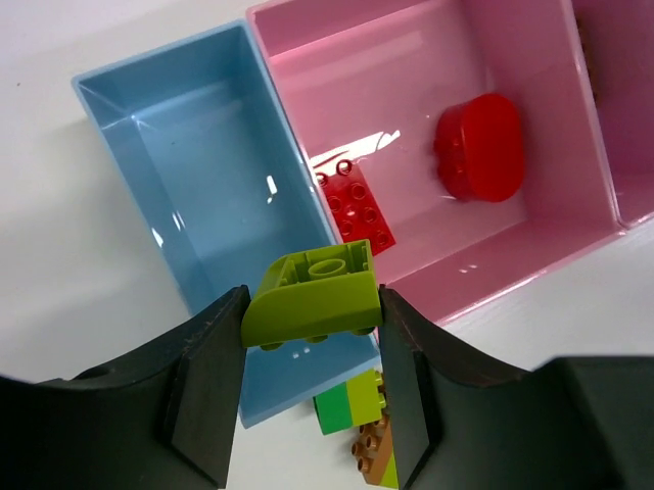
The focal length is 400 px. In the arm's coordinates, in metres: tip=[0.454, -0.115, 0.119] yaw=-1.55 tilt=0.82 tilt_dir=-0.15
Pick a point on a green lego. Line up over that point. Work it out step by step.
Green lego: at (317, 293)
Going straight down, the gripper lands at: (312, 295)
Gap right in the image ≈ -0.002 m
Gap up in the image ≈ 0.006 m
Image right, in the arm's axes = (cos(yaw), sin(yaw)) = (cos(-1.55), sin(-1.55)) = (0.021, -1.000)
Image up, in the arm's axes = (-sin(yaw), cos(yaw)) = (1.000, 0.021)
Move = gap right · image right + gap up · image up = -0.002 · (0.021, -1.000) + 0.006 · (1.000, 0.021) = (0.006, 0.002) m
New position = tip + move = (0.454, -0.115) + (0.006, 0.002) = (0.460, -0.113) m
Distance to move = √(0.006² + 0.002²) = 0.006 m
Lined up before moving (within 0.02 m)? 0.006 < 0.02, so yes
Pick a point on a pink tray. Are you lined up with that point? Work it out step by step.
Pink tray: at (366, 71)
Going straight down, the gripper lands at: (312, 295)
Gap right in the image ≈ 0.048 m
Gap up in the image ≈ 0.118 m
Image right, in the arm's axes = (cos(yaw), sin(yaw)) = (cos(-1.55), sin(-1.55)) = (0.021, -1.000)
Image up, in the arm's axes = (-sin(yaw), cos(yaw)) = (1.000, 0.021)
Move = gap right · image right + gap up · image up = 0.048 · (0.021, -1.000) + 0.118 · (1.000, 0.021) = (0.119, -0.046) m
New position = tip + move = (0.454, -0.115) + (0.119, -0.046) = (0.573, -0.161) m
Distance to move = √(0.119² + (-0.046)²) = 0.128 m
Lined up (within 0.02 m)? 0.128 ≥ 0.02, so no
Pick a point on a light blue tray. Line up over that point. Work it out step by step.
Light blue tray: at (189, 117)
Going straight down, the gripper lands at: (312, 295)
Gap right in the image ≈ -0.056 m
Gap up in the image ≈ 0.087 m
Image right, in the arm's axes = (cos(yaw), sin(yaw)) = (cos(-1.55), sin(-1.55)) = (0.021, -1.000)
Image up, in the arm's axes = (-sin(yaw), cos(yaw)) = (1.000, 0.021)
Move = gap right · image right + gap up · image up = -0.056 · (0.021, -1.000) + 0.087 · (1.000, 0.021) = (0.086, 0.058) m
New position = tip + move = (0.454, -0.115) + (0.086, 0.058) = (0.540, -0.057) m
Distance to move = √(0.086² + 0.058²) = 0.104 m
Lined up before moving (within 0.02 m)? 0.104 ≥ 0.02, so no
